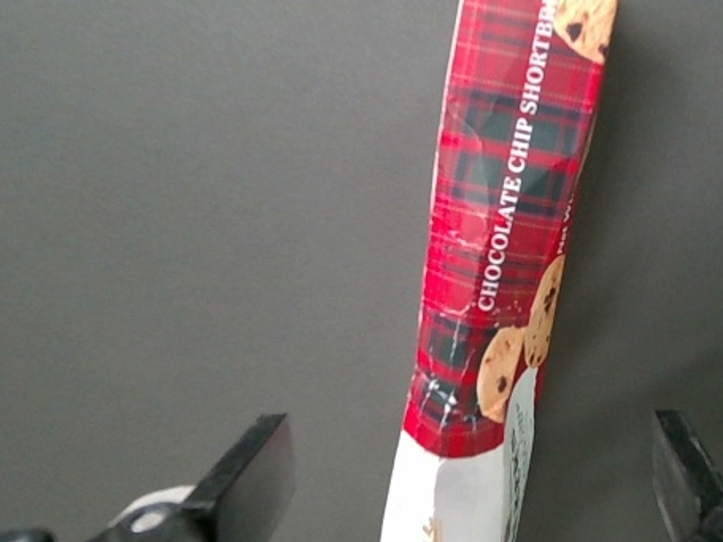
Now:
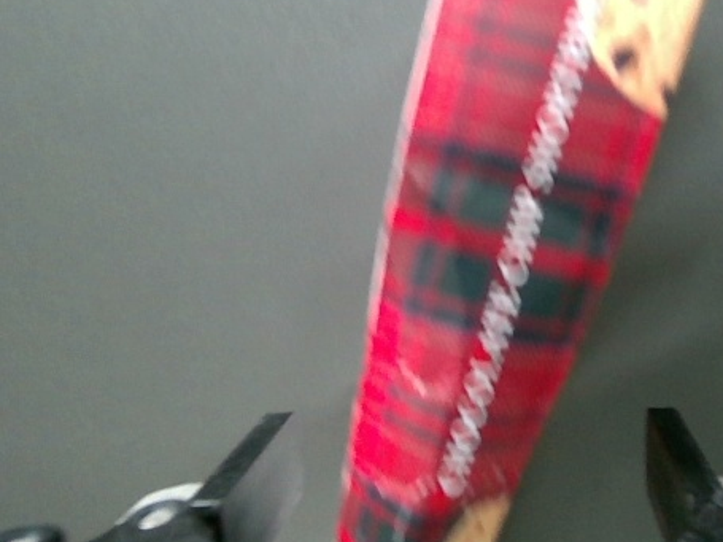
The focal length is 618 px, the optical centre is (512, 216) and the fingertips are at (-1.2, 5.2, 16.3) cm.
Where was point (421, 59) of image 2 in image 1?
[453, 43]
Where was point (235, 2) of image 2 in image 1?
[327, 31]
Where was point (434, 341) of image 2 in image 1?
[470, 215]
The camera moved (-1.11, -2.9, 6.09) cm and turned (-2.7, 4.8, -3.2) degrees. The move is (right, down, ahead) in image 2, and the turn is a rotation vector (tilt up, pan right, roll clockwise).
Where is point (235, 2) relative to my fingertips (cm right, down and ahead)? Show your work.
In image 1: (327, 31)
Lens distortion: small
Corrected for the turn = (327, 31) rotated by (2.7, -4.8, 3.2) degrees = (278, -19)
Disparity in x = 278 - 235 = 43 px
Pixels from centre = 278 - 512 = -234 px
Depth = (focal length * move right - pixels from centre * move ahead) / disparity = (618 * (-1.11) - (-234) * 6.09) / 43 = (-685.98 - (-1425.06)) / 43 = 739.08 / 43 = 17.2 cm
Right of the camera = (x - centre x) * depth / focal length = (235 - 512) * 17.2 / 618 = -7.7 cm
Down from the camera = (y - centre y) * depth / focal length = (2 - 216) * 17.2 / 618 = -6.0 cm
From the fingertips = (right, down, depth) - fingertips = (-7.7, -6.0, 17.2) - (-1.2, 5.2, 16.3) = (-6.5, -11.2, 0.9) cm
Would closing now pinch that exact spot? no
